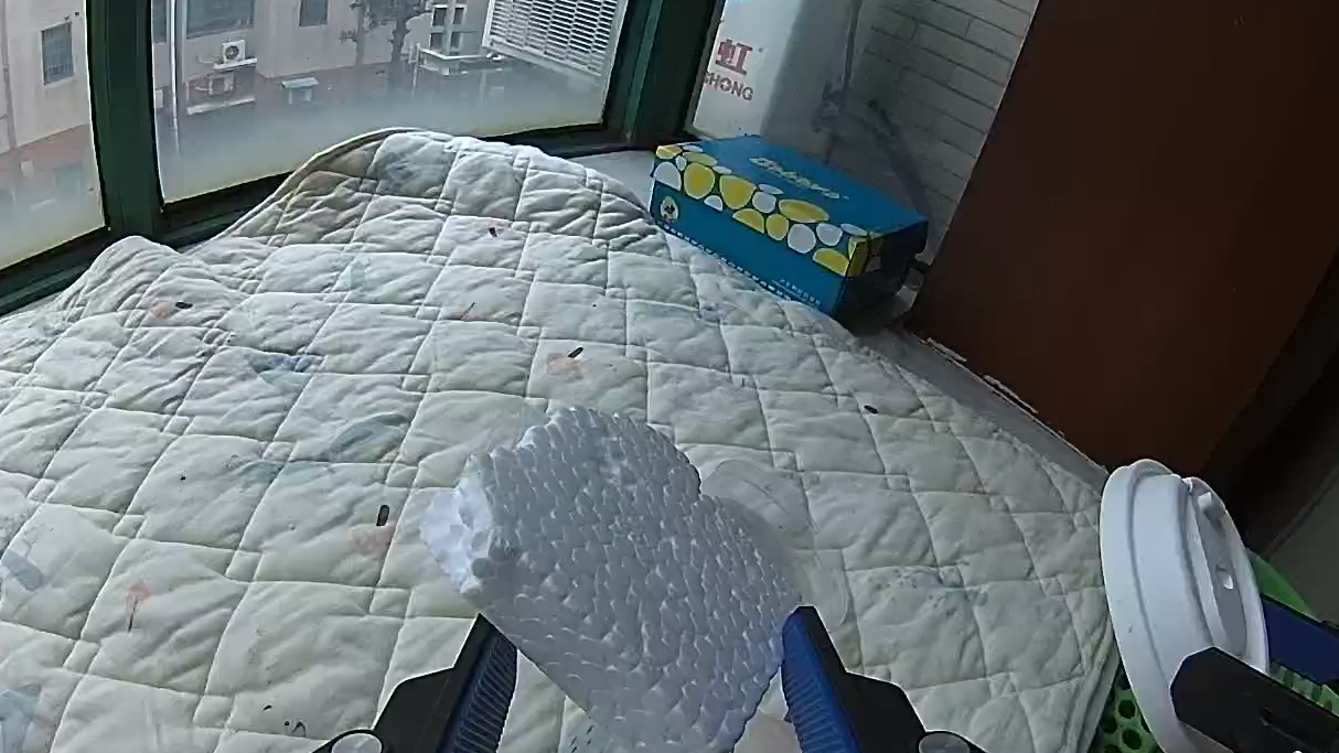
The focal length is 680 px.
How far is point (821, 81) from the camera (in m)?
0.975
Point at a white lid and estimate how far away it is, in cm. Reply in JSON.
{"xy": [1181, 585], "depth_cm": 12.1}
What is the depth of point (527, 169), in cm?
60.2
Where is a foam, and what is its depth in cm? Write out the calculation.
Pixel: (587, 540)
Edges: (494, 449), (759, 703)
Span in pixels = sqrt((759 - 494)**2 + (703 - 449)**2) = 367 px
True span ~ 6.1 cm
Depth = focal length * true span / span in pixels = 680 * 6.1 / 367 = 11.3 cm
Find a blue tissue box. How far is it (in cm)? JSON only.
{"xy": [820, 237], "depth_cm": 51.3}
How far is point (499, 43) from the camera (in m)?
0.644
